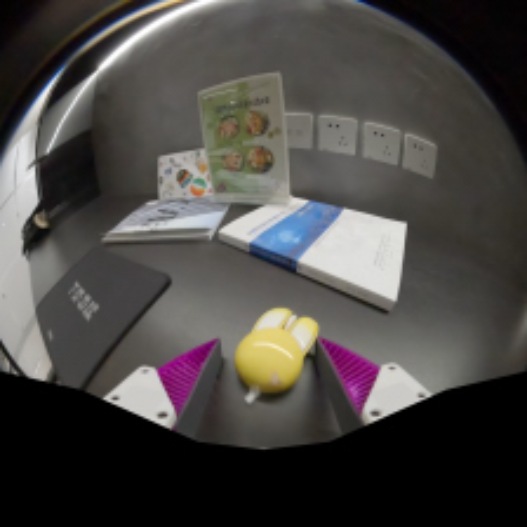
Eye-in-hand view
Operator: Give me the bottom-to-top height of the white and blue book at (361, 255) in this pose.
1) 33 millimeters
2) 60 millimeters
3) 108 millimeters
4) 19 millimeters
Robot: 1) 33 millimeters
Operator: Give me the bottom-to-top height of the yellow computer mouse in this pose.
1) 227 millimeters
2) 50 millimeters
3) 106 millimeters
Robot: 2) 50 millimeters
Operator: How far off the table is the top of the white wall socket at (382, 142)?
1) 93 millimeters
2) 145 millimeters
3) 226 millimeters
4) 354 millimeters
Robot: 3) 226 millimeters
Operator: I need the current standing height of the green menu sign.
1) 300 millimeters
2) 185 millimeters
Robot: 1) 300 millimeters
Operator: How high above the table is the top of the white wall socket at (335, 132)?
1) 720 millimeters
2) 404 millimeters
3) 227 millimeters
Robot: 3) 227 millimeters
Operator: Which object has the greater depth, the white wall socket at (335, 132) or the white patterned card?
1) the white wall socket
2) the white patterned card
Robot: 2) the white patterned card
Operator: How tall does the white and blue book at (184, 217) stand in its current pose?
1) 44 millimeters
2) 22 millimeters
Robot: 2) 22 millimeters
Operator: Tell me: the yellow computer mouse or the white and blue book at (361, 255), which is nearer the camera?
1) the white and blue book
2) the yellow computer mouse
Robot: 2) the yellow computer mouse
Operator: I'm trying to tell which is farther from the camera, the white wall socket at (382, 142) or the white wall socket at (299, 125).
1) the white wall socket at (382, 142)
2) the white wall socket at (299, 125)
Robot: 2) the white wall socket at (299, 125)
